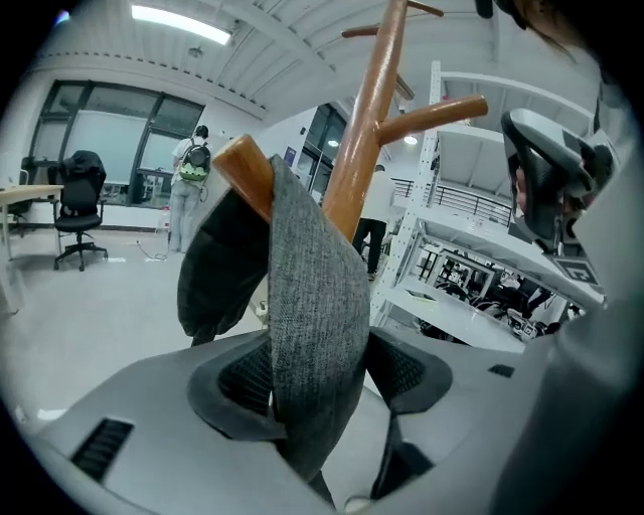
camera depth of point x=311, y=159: 3.99 m
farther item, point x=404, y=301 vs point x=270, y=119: point x=270, y=119
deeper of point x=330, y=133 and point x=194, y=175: point x=330, y=133
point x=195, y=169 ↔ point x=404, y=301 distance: 2.21 m
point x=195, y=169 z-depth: 1.28 m
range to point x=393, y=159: 5.47 m
